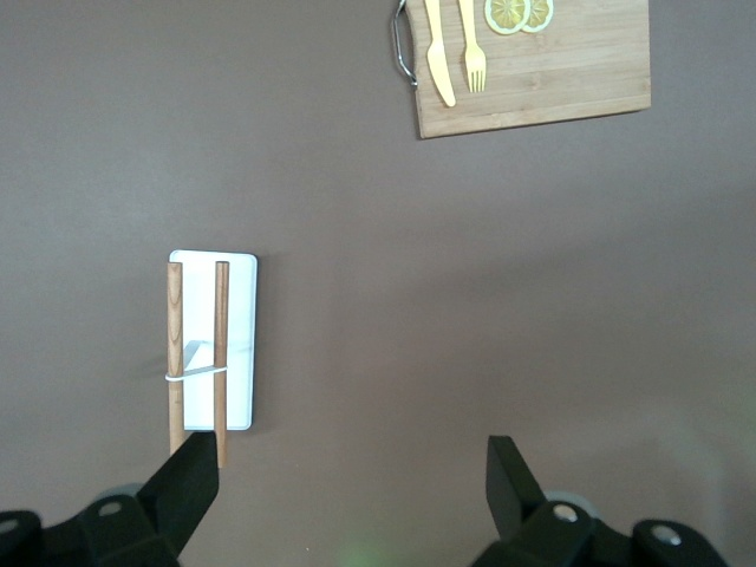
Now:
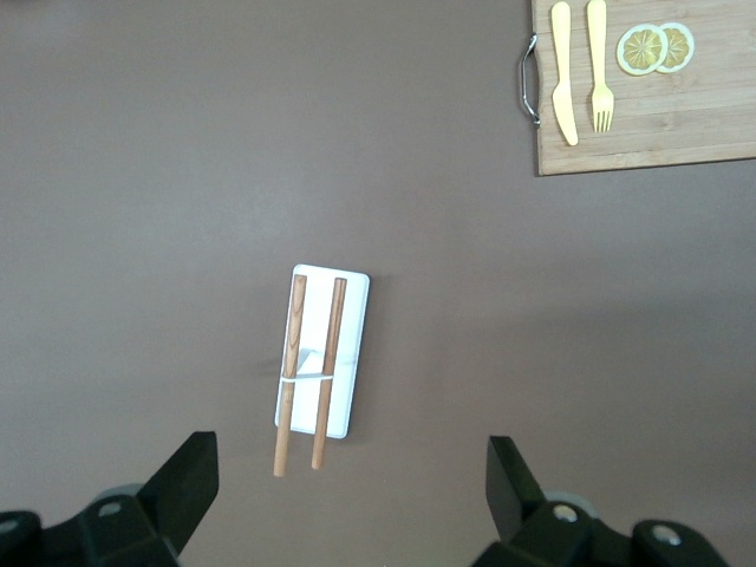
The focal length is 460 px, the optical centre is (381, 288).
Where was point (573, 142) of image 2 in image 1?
[451, 103]
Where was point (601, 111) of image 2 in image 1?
[475, 71]
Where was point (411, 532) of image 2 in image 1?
[330, 510]
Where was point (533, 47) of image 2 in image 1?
[403, 5]
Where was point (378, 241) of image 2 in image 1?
[262, 218]
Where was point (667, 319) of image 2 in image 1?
[549, 271]
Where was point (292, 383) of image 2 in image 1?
[179, 381]
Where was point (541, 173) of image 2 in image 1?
[423, 136]
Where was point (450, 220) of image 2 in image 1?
[336, 190]
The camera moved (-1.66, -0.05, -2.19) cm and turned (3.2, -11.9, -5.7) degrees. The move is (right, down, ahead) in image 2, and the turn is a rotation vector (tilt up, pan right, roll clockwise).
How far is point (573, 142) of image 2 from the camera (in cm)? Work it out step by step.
Match in image 1: (451, 103)
Lens distortion: small
Corrected for the turn = (451, 103) rotated by (-3.2, 11.9, 5.7) degrees = (569, 135)
Parallax in y = 135 - 142 = -7 px, too small to triangulate
Depth by eye ≈ 58.0 cm
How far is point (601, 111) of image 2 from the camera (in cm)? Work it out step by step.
Match in image 1: (475, 71)
Lens distortion: small
Corrected for the turn = (475, 71) rotated by (-3.2, 11.9, 5.7) degrees = (598, 103)
Parallax in y = 103 - 111 = -8 px, too small to triangulate
Depth by eye ≈ 57.3 cm
